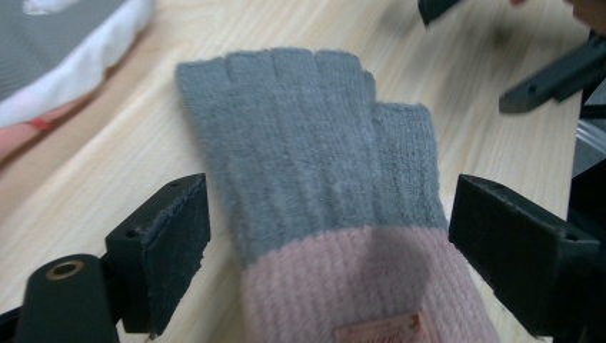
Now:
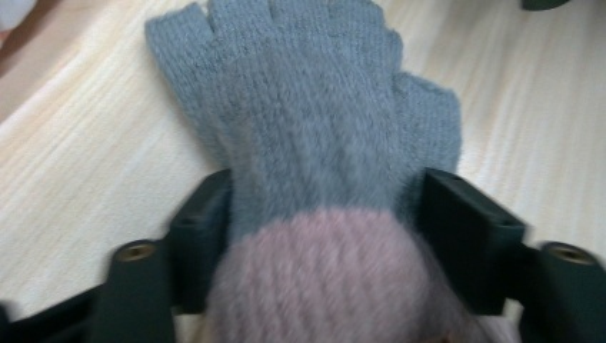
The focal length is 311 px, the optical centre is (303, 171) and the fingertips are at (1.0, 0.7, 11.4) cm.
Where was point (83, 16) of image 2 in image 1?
[154, 56]
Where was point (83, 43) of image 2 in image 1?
[154, 78]
